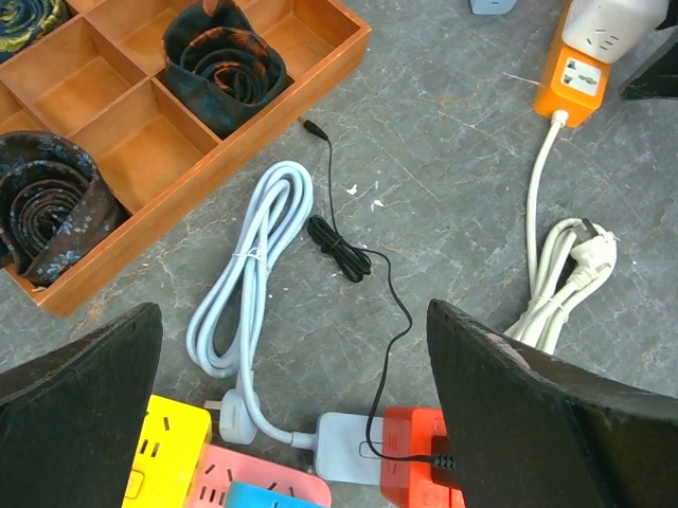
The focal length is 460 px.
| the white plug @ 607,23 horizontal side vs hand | right |
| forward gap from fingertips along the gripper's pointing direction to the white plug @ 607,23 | 327 millimeters |
